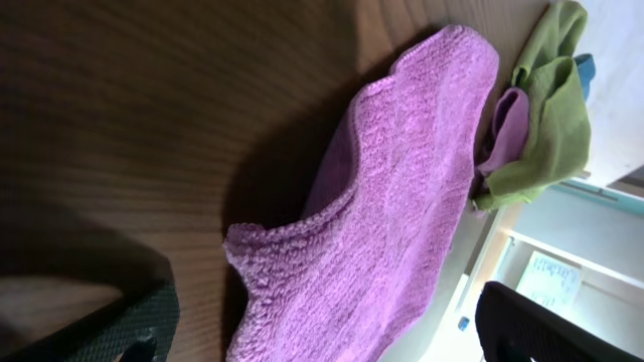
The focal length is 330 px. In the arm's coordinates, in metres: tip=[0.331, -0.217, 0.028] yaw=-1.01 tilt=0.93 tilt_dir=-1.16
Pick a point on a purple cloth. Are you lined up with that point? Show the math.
Purple cloth: at (504, 146)
Where the gripper would land if lowered straight down: (282, 272)
Error right in the picture ≈ 0.383 m
Error up in the picture ≈ -0.103 m, ignoring height (the point only appears above the landing spot because of the viewpoint)
Picture right, in the arm's axes = (cos(yaw), sin(yaw)) = (cos(-1.01), sin(-1.01)) = (0.532, -0.847)
Picture up, in the arm's axes = (-sin(yaw), cos(yaw)) = (0.847, 0.532)
Move = error right × picture right + error up × picture up = 0.383 × (0.532, -0.847) + (-0.103) × (0.847, 0.532) = (0.117, -0.379) m
Target = tip + move = (0.331, -0.217) + (0.117, -0.379) = (0.448, -0.596) m
Length of the move = √(0.117² + (-0.379)²) = 0.397 m
Lined up (within 0.02 m)? 0.397 ≥ 0.02, so no
